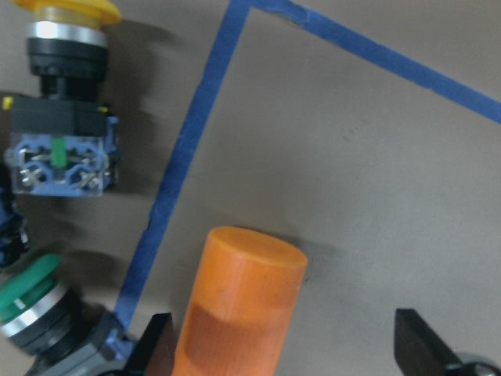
Input: The orange cylinder: offset from the fingertips, in the hand frame?
Output: Left 1.8 centimetres; up 1.3 centimetres; back 1.2 centimetres.
Input: Please tell me the depth of the green button at 32,302 as seen from the camera.
Output: About 14.6 centimetres.
Input: In which direction and by how much should the end effector translate sideways to align with the yellow button at 63,95?
Output: Left 8.8 centimetres.
